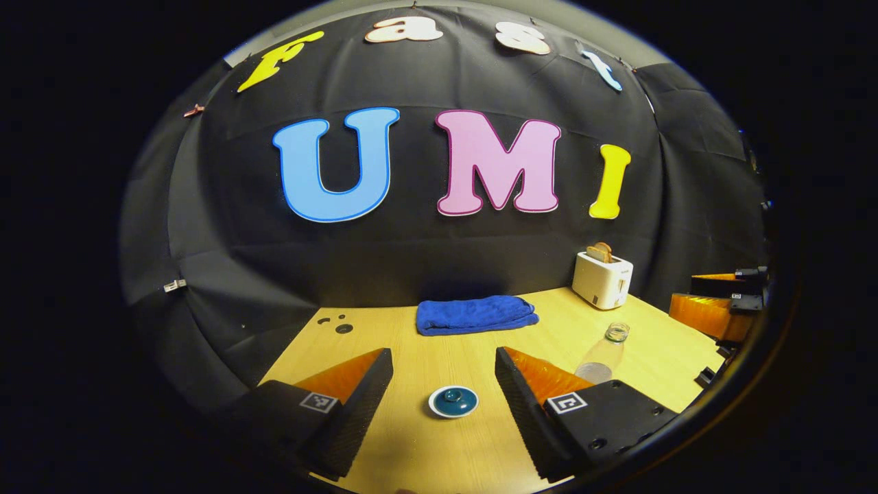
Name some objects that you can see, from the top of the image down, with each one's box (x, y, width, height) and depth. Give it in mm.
blue letter U: [273, 107, 126, 115], 463 mm
pink letter a: [436, 110, 124, 106], 467 mm
yellow letter I: [589, 145, 42, 75], 502 mm
white toaster: [571, 252, 62, 57], 489 mm
blue towel: [416, 296, 123, 40], 594 mm
teal lidded bowl: [428, 386, 51, 33], 259 mm

